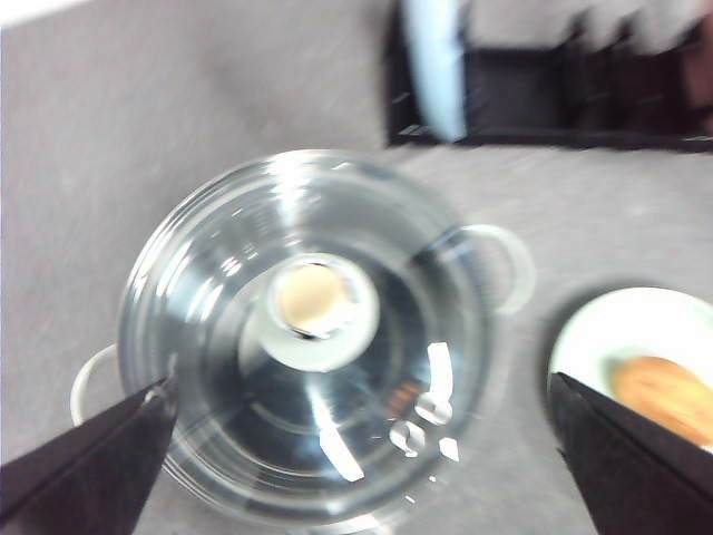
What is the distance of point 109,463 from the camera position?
0.08 metres

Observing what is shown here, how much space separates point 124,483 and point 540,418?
42.9 centimetres

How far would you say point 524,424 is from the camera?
0.45m

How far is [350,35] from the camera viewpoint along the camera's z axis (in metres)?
0.58

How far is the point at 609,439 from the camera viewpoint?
8.9 cm

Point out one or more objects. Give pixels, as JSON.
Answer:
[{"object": "glass lid", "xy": [306, 336]}]

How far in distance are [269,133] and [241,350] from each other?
236 mm

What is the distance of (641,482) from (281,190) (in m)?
0.32

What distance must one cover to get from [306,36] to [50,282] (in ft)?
1.21

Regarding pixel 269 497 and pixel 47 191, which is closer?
pixel 269 497

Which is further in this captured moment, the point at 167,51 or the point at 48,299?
the point at 167,51

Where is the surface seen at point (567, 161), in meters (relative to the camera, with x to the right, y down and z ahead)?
(0.211, -0.113, 0.545)

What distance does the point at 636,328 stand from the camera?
49.0 centimetres

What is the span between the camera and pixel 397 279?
1.438ft

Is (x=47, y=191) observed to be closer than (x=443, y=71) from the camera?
No

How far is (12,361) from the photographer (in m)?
0.44

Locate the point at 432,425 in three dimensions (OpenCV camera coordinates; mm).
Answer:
(40, 101, 324)

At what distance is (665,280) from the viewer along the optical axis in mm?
509
